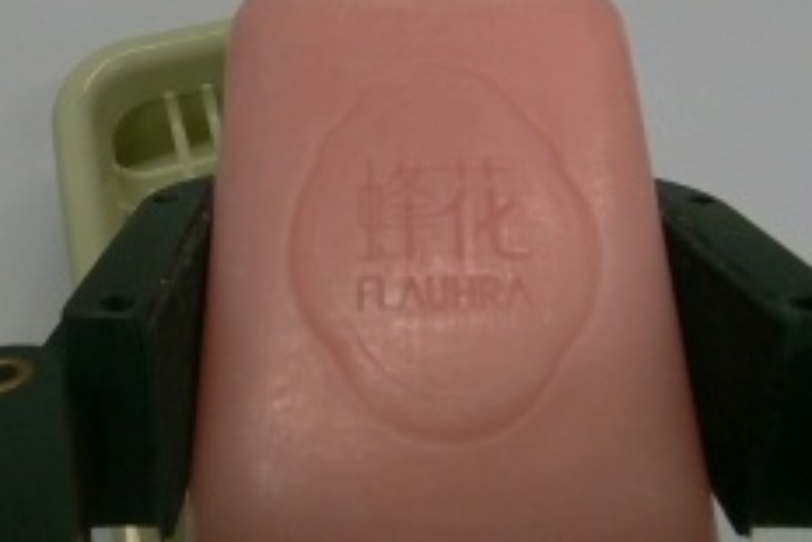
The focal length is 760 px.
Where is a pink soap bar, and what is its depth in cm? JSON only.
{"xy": [449, 459], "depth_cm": 6.7}
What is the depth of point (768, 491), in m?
0.068
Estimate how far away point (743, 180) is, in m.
0.195
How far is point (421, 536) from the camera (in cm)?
6.6
